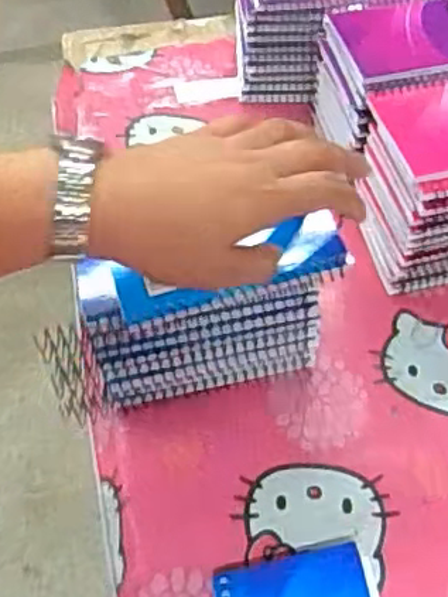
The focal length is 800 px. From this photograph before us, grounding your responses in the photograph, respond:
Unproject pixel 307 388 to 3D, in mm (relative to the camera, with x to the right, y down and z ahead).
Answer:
(55, 56, 527)

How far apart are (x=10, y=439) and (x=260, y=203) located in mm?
978

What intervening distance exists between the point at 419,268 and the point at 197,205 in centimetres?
22.5

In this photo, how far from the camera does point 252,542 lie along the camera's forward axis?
0.478 meters

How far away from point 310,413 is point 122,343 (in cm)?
13.0

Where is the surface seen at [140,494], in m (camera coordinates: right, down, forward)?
(-0.046, 0.111, 0.501)

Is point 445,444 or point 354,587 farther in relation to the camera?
point 445,444

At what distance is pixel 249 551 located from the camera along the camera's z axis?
47.5 cm

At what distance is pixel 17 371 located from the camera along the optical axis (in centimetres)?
133.1

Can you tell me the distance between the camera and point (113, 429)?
20.64 inches

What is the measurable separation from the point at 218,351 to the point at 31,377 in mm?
871

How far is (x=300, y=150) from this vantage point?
1.377 ft

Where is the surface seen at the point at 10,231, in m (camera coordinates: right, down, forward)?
(-0.096, -0.032, 0.381)

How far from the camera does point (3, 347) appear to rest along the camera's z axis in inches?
53.11

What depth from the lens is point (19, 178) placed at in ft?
1.240

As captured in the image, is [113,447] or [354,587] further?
[113,447]

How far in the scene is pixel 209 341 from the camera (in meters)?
0.489

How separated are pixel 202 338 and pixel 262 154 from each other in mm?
124

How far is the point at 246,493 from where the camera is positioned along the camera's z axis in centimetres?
49.4

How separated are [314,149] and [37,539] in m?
0.913
